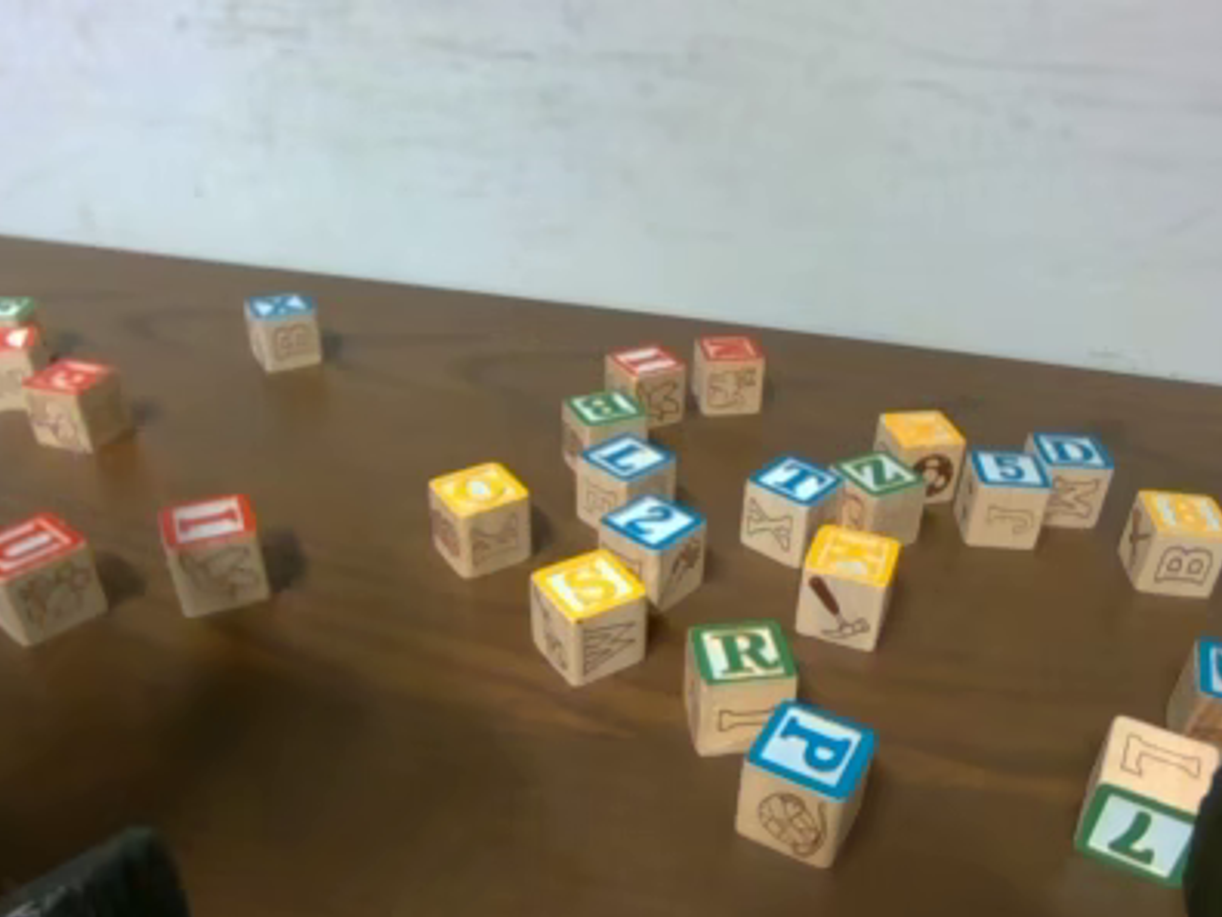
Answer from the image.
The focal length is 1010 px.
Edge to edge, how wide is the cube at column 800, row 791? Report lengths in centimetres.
3.3 centimetres
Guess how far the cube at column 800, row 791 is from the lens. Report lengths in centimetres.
27.2 centimetres
